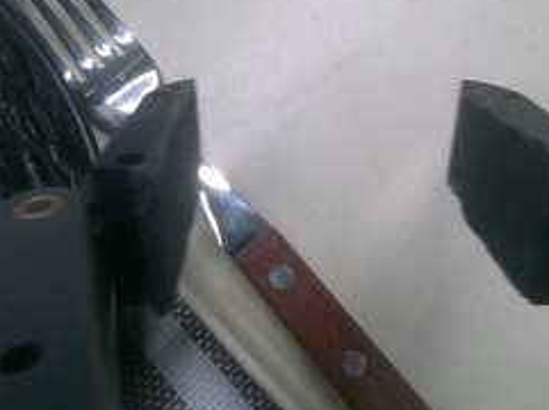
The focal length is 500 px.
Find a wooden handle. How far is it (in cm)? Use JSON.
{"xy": [381, 399], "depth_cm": 11.6}
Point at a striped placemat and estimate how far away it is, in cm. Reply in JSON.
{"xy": [194, 397], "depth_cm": 12.6}
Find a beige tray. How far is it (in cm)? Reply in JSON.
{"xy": [324, 1], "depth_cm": 15.2}
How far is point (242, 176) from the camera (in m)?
0.136
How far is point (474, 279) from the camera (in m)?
0.136
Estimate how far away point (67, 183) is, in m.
0.115
